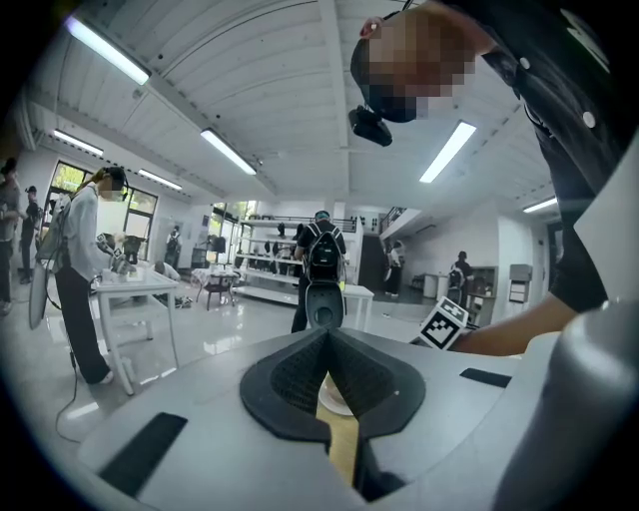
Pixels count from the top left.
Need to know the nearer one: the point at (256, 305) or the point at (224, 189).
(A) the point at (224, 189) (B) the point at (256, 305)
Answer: B
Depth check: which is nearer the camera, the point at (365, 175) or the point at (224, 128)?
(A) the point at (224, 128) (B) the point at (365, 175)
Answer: A
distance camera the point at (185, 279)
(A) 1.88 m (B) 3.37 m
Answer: B
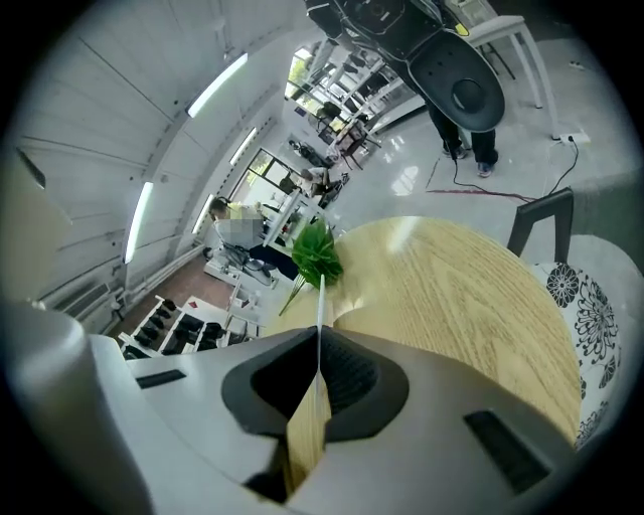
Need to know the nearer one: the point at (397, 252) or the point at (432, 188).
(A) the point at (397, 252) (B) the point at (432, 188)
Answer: A
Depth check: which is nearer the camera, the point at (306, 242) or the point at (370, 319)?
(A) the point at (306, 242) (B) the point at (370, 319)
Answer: B
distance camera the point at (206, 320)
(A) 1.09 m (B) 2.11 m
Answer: B
